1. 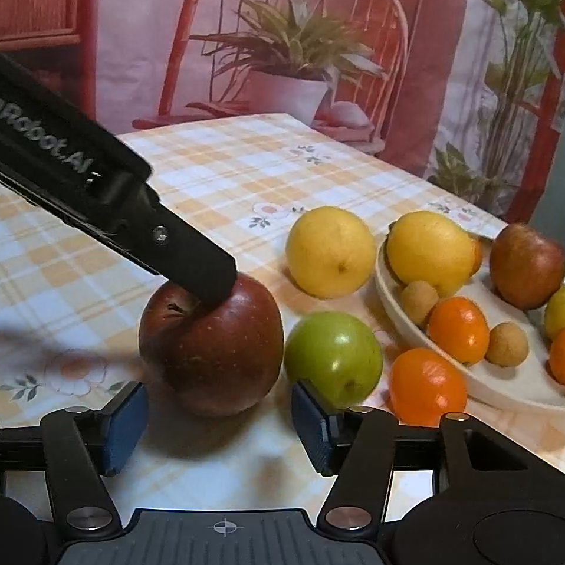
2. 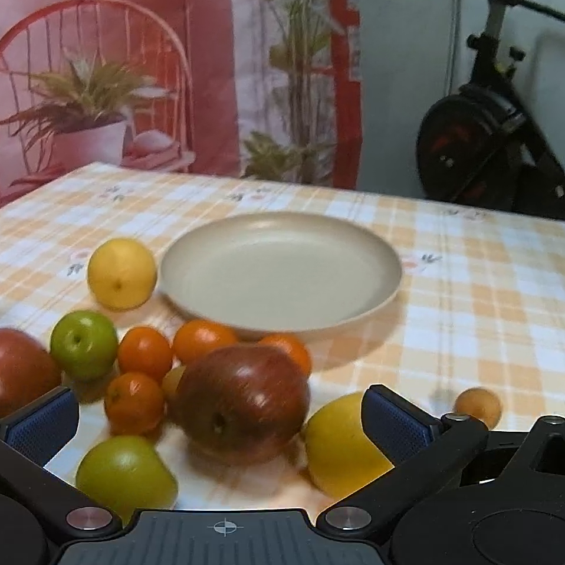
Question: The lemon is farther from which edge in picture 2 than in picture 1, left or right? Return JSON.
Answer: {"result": "right"}

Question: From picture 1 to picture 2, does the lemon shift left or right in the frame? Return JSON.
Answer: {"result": "left"}

